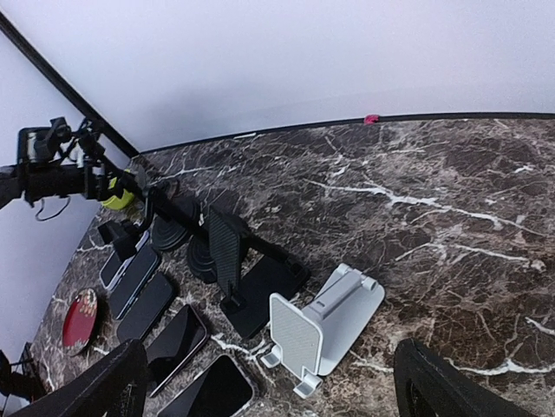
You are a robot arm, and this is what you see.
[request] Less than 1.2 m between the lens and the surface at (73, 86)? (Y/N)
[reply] Y.
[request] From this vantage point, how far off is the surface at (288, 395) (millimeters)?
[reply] 268 mm.
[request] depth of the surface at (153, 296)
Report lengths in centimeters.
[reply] 44.6 cm.
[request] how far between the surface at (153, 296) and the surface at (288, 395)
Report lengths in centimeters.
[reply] 27.9 cm.
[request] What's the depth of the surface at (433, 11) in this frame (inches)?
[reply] 10.7 in.
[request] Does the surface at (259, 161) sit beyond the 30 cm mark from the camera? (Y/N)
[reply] Y.
